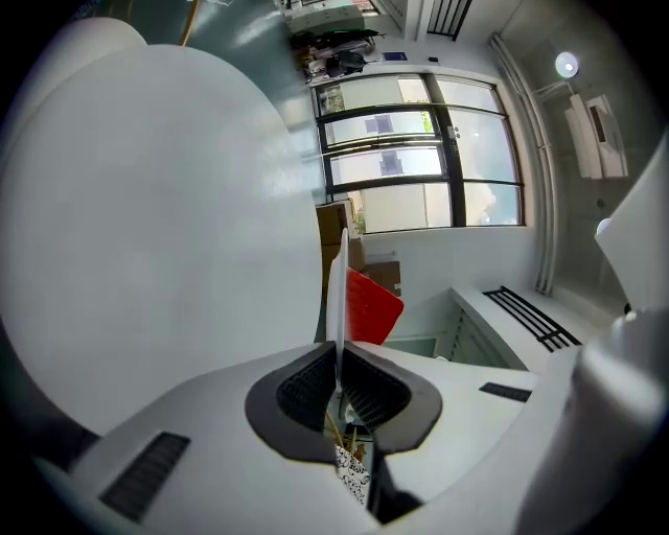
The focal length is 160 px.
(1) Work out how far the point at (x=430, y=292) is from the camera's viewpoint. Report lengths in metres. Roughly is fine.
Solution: The depth is 2.73 metres.
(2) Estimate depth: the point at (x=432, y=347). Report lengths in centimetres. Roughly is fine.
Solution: I'd say 300 centimetres.
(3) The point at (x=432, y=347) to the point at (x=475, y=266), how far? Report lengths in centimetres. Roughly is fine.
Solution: My estimate is 197 centimetres.
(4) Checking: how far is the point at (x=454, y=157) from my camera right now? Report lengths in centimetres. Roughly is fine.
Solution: About 221 centimetres.
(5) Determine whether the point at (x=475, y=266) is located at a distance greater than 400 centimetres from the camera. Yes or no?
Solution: no
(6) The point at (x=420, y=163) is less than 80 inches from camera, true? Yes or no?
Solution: no
